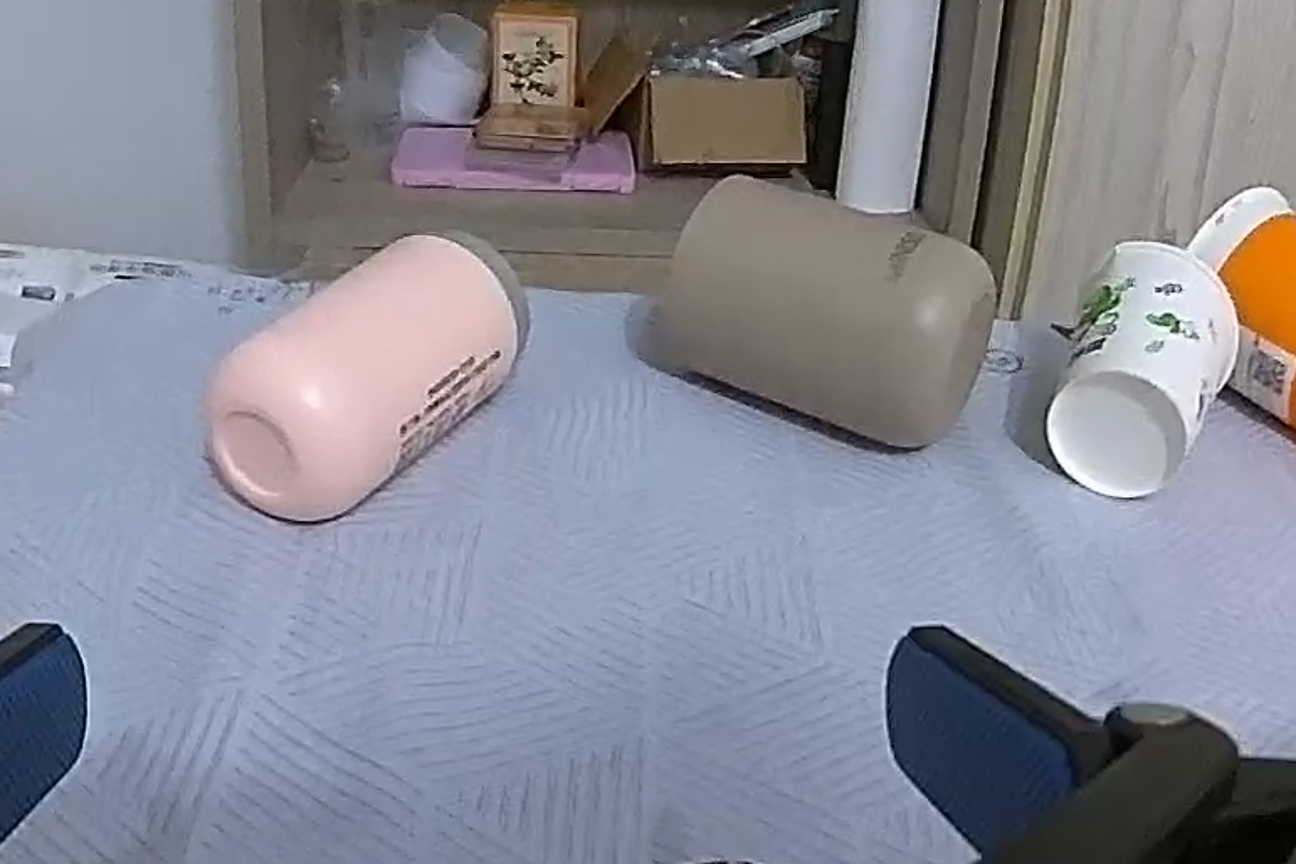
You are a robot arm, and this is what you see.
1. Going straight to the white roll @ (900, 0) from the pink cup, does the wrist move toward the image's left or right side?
right
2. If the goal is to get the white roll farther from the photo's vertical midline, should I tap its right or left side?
left
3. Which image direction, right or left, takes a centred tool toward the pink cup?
left
